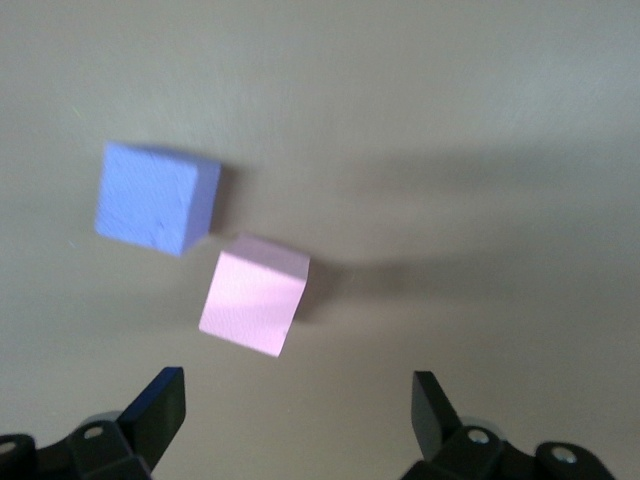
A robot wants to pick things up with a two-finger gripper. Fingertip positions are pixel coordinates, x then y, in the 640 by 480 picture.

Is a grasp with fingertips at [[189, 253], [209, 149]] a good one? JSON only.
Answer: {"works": true}

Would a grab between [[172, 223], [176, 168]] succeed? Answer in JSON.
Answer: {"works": false, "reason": "too_narrow"}

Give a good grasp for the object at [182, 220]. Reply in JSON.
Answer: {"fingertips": [[160, 251], [189, 136]]}

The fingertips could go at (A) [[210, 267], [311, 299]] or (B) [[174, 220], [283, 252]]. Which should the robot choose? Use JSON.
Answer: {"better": "A", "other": "finger_hits_object"}

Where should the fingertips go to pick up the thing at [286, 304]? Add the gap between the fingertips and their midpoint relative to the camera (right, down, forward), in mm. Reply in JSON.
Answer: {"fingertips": [[207, 270], [310, 307]], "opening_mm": 79, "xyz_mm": [-46, 32, 282]}

